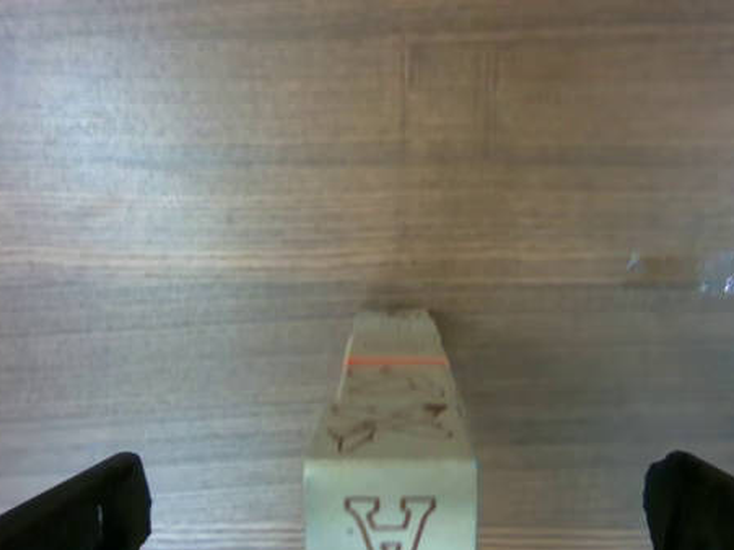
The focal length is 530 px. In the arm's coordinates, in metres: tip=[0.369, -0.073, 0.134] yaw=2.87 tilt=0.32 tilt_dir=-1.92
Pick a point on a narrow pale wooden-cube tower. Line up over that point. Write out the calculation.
Narrow pale wooden-cube tower: at (393, 462)
Spot straight below the gripper: (400, 481)
Offset right in the image: about -0.002 m
Offset up in the image: about 0.006 m
Image right, in the arm's axes = (cos(yaw), sin(yaw)) = (cos(2.87), sin(2.87)) = (-0.963, 0.268)
Image up, in the arm's axes = (-sin(yaw), cos(yaw)) = (-0.268, -0.963)
Move = offset right * image right + offset up * image up = -0.002 * (-0.963, 0.268) + 0.006 * (-0.268, -0.963) = (0.000, -0.006) m
Target = tip + move = (0.369, -0.073) + (0.000, -0.006) = (0.369, -0.079) m
Length of the move = sqrt(0.000^2 + (-0.006)^2) = 0.006 m
Lined up to begin with (within 0.02 m)? 0.006 < 0.02, so yes
